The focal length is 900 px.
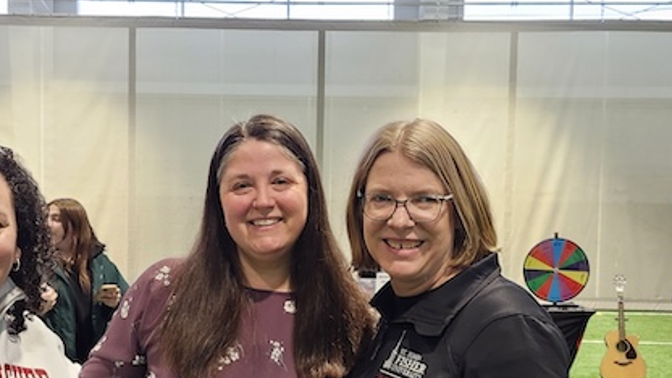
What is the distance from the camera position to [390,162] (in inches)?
61.5

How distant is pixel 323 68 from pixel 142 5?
339 inches

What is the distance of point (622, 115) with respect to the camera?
1639cm

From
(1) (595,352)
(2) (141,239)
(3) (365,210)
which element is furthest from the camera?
(2) (141,239)

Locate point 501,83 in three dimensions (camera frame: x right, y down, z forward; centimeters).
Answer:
(295, -186, 1646)

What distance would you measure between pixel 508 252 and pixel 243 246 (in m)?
14.8

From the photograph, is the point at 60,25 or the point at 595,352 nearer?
the point at 595,352

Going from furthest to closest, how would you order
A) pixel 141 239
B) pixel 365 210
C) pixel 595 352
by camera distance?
pixel 141 239 > pixel 595 352 > pixel 365 210

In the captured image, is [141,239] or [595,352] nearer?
[595,352]

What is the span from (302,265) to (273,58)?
15.1 m

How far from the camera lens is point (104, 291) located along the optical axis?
425 cm

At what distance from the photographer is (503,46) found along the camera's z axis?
1646cm

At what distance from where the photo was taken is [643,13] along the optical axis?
23481 millimetres

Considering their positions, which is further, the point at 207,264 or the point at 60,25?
the point at 60,25

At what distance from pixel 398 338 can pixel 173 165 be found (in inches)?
595

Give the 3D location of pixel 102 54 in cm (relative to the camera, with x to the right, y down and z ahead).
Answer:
(-419, -239, 1647)

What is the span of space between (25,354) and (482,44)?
1552 cm

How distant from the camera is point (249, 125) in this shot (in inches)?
68.0

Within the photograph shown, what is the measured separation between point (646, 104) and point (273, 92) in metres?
6.67

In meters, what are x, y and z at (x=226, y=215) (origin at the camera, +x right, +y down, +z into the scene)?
(-0.20, 0.05, 1.69)

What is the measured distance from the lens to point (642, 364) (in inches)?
343

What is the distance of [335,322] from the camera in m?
1.66

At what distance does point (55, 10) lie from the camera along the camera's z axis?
74.1ft
